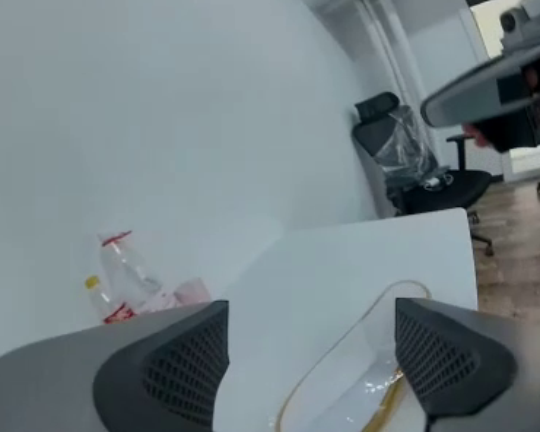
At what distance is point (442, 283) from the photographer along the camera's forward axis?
0.920 feet

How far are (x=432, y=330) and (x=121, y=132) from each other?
2.096 feet

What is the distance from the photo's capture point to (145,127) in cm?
52.1

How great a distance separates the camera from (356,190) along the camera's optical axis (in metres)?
1.301

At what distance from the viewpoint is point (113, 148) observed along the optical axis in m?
0.467

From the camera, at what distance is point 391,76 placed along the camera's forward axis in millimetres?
1379

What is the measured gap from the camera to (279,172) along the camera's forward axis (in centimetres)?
84.7

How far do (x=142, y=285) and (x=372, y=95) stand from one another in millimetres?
2107

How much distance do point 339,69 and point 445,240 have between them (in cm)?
159.6

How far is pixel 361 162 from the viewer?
1.413 m

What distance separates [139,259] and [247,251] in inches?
12.42

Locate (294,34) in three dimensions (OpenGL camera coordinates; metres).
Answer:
(0.098, 1.065, -1.047)

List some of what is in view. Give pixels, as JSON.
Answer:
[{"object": "footwear", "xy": [342, 407]}]

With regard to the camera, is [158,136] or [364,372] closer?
[364,372]

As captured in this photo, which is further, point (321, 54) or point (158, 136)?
point (321, 54)

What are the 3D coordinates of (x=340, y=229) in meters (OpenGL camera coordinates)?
(0.207, -0.043, -0.627)

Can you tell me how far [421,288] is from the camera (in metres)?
0.301

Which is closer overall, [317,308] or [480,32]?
[317,308]
